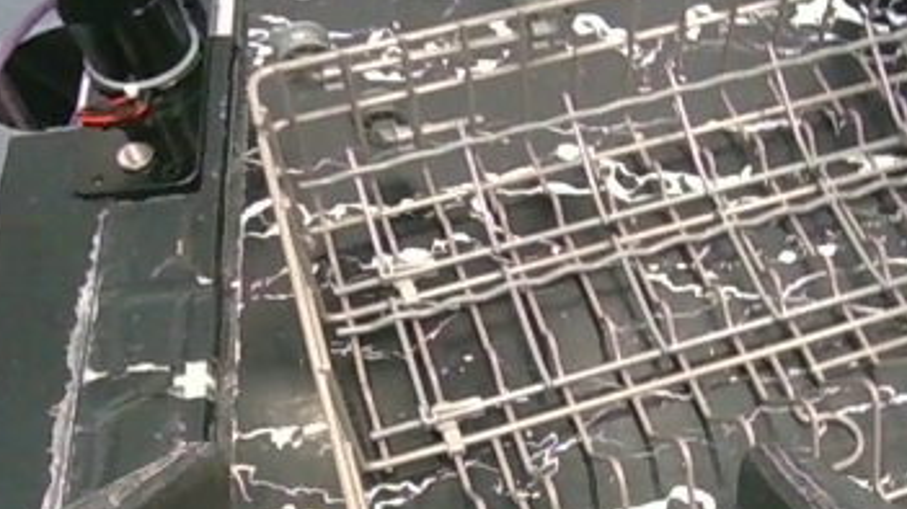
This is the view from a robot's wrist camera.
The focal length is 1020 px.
1. How far ahead, along the approach direction, is the dish rack at (626, 233) from the gripper fingers?
0.303 m
2. Need to know: does aligning with the dish rack at (626, 233) require a leftward move of the jaws?
no
